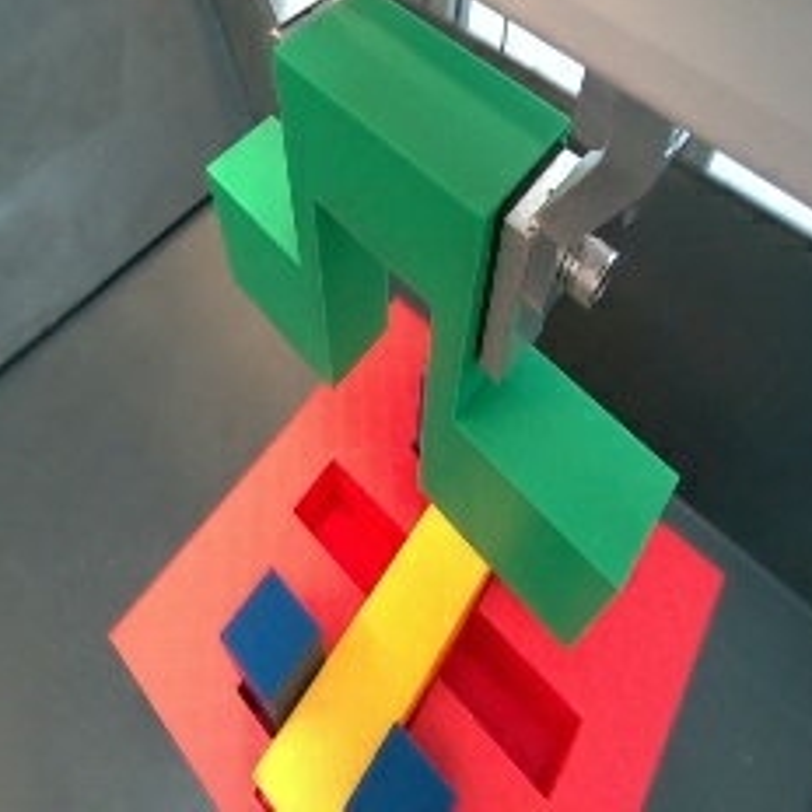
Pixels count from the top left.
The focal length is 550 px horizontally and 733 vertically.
Question: Does nudging the yellow bar near x=400, y=638 on its right side, as the camera sees it, move it closer or farther, relative to the blue block near x=278, y=645?
Answer: Closer.

Question: Suppose the blue block near x=278, y=645 and the yellow bar near x=400, y=638 swapped spots. In the image, which side of the yellow bar near x=400, y=638 would the blue block near x=278, y=645 then be on: right or left?
Answer: Right.

